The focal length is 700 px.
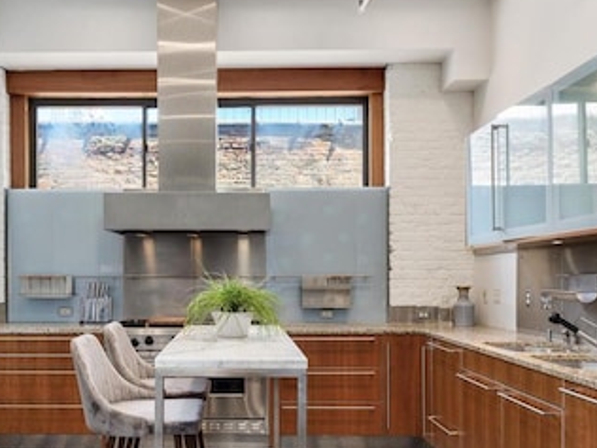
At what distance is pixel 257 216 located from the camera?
5.03 m

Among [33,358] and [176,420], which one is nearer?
[176,420]

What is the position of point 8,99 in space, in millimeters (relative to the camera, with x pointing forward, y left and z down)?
(5666, 2408, -1034)

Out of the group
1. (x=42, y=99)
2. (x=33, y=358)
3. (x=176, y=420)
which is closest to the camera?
(x=176, y=420)

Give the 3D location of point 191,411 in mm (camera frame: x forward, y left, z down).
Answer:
(2596, 411, 721)

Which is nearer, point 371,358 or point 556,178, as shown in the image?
point 556,178

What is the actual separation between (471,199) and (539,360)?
6.37 feet

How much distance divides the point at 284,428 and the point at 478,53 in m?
3.12

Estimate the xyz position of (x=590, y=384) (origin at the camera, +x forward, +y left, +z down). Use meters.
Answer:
(2.50, -1.00, 0.56)

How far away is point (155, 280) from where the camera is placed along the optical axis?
218 inches

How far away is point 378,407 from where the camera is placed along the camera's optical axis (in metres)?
5.01

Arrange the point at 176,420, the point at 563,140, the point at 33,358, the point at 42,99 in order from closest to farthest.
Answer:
the point at 176,420 < the point at 563,140 < the point at 33,358 < the point at 42,99

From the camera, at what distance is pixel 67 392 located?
4.82m

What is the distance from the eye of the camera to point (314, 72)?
588cm

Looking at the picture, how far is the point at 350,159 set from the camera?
6.03 m

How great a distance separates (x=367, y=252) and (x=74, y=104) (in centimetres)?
274

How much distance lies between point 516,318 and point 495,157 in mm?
1180

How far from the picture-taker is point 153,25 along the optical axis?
17.6 feet

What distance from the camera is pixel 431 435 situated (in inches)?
184

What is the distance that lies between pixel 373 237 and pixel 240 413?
185 centimetres

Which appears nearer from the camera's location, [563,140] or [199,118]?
[563,140]

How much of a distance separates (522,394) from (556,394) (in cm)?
35

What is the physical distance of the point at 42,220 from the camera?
5529 mm
